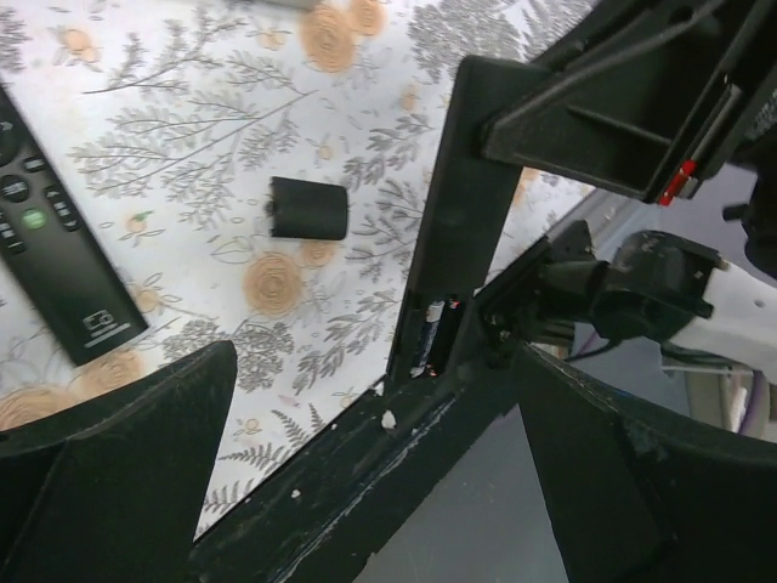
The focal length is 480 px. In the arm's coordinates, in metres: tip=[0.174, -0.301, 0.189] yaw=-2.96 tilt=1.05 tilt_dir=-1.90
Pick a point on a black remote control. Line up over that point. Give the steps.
Black remote control: pixel (50, 248)
Where the gripper would land: (189, 321)
Error right in the image ≈ -0.068 m
Error up in the image ≈ 0.038 m
Image right, in the arm's axes = (cos(yaw), sin(yaw)) = (cos(-2.96), sin(-2.96)) = (-0.984, -0.181)
Image up, in the arm's axes = (-sin(yaw), cos(yaw)) = (0.181, -0.984)
Move = error right · image right + error up · image up = -0.068 · (-0.984, -0.181) + 0.038 · (0.181, -0.984) = (0.074, -0.025) m
Target = tip + move = (0.174, -0.301) + (0.074, -0.025) = (0.248, -0.326) m
Distance to move = √(0.074² + (-0.025)²) = 0.078 m
Lined up to begin with (within 0.02 m)? 0.078 ≥ 0.02, so no
